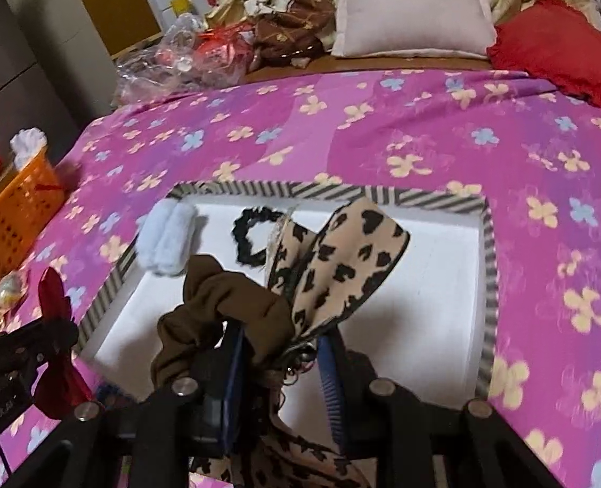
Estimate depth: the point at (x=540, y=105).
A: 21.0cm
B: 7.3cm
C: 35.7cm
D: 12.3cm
C
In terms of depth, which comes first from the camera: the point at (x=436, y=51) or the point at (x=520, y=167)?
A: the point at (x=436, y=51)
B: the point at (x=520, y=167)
B
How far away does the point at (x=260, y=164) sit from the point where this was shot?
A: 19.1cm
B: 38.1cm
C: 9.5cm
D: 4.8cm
B
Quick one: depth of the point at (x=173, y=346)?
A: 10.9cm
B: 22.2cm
A
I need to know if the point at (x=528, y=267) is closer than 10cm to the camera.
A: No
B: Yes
A
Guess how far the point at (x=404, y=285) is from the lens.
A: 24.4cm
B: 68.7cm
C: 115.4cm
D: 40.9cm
A
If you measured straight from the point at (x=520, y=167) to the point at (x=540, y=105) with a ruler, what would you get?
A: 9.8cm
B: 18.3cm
B
